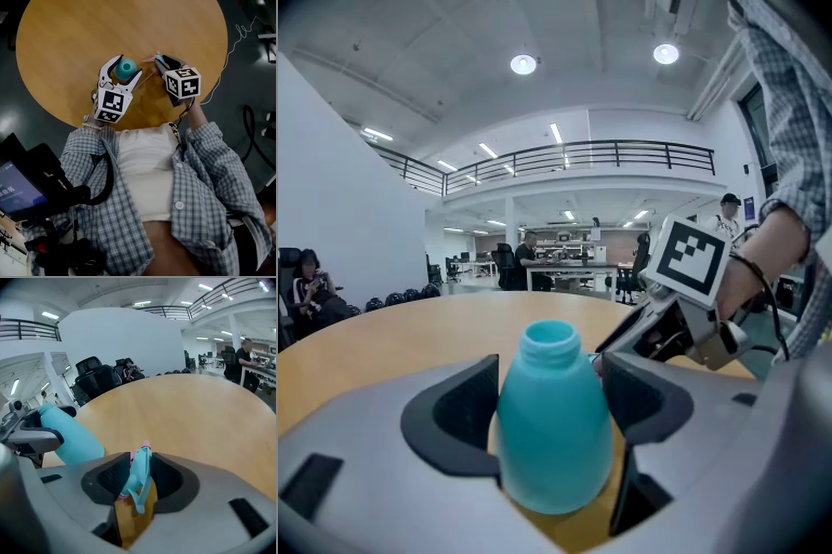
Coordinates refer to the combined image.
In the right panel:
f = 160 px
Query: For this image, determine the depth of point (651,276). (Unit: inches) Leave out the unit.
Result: 5.1
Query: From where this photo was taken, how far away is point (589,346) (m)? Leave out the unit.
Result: 0.303
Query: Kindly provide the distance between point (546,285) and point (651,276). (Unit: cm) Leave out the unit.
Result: 239.9
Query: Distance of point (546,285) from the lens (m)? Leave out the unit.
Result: 2.516
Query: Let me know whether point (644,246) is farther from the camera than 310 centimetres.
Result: no
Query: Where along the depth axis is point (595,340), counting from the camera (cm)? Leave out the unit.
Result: 32.5
